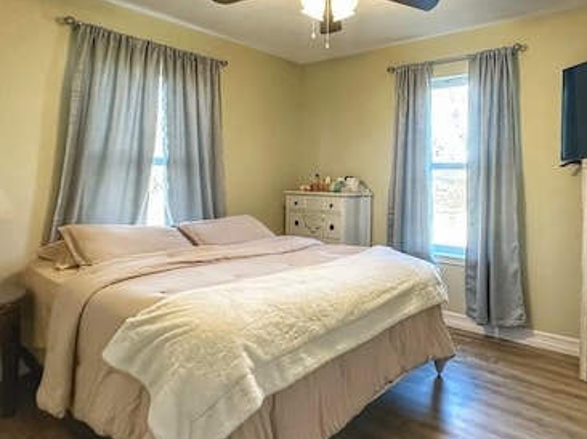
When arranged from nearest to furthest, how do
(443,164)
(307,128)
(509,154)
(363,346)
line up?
1. (363,346)
2. (509,154)
3. (443,164)
4. (307,128)

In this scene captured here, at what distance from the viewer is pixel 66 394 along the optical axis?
214 centimetres

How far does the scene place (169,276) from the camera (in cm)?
230

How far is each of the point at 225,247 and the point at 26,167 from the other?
1326 mm

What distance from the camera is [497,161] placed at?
3031 millimetres

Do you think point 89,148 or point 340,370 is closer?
point 340,370

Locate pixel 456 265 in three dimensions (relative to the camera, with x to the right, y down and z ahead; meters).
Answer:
(1.45, 0.40, 3.50)

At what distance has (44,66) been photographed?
299 cm

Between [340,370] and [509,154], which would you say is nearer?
[340,370]

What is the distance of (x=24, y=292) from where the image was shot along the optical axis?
271 centimetres

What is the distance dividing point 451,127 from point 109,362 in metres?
3.00

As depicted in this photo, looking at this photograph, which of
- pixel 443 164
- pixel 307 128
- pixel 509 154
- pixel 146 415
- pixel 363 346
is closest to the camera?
pixel 146 415

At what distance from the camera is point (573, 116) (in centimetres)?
253

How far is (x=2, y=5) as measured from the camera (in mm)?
2812

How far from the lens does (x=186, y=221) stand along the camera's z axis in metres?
3.66

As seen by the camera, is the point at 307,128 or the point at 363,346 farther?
the point at 307,128

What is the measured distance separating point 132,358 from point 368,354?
1.01 meters

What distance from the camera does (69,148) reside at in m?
3.06

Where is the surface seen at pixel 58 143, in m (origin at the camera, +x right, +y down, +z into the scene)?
(-1.51, -0.54, 3.11)

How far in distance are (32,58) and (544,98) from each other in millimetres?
3554

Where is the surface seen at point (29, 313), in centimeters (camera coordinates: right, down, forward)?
(-145, 51, 280)

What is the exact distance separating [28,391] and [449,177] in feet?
10.7

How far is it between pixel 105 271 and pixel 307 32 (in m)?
2.44
